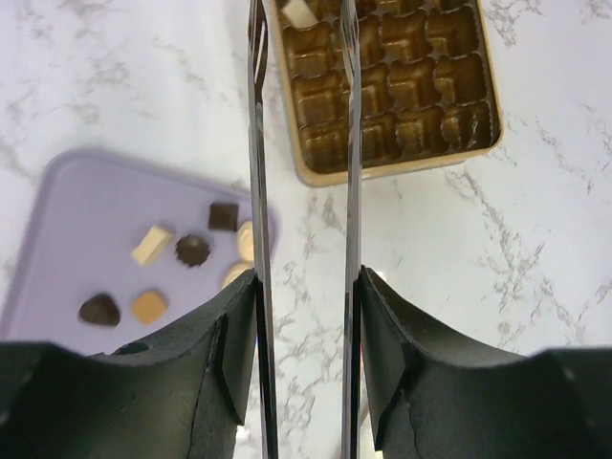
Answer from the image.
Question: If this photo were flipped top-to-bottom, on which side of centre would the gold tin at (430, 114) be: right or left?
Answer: Right.

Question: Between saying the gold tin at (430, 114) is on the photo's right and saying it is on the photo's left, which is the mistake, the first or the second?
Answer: The second.

